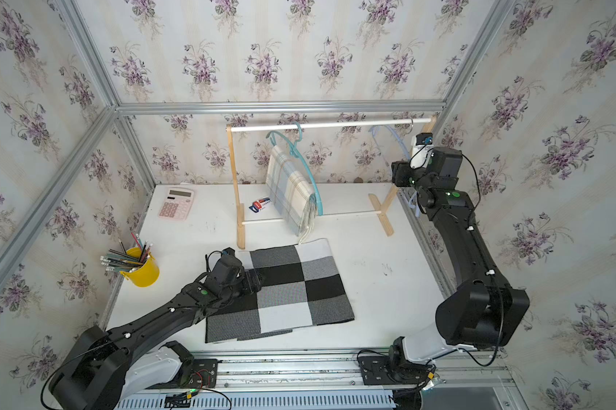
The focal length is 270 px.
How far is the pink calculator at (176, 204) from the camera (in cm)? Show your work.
Edge pixels: (173, 219), (180, 188)
True size: about 14.0 cm
Apparent size = sqrt((180 - 173)^2 + (219 - 188)^2) = 32 px
Depth = focal length * true size / apparent size = 270 * 14.0 / 32 = 118.1 cm
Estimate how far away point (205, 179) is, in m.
1.255
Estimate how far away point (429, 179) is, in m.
0.647
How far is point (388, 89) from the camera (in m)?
0.951
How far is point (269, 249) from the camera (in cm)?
101.0
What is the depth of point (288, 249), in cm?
100.3
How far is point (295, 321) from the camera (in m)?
0.836
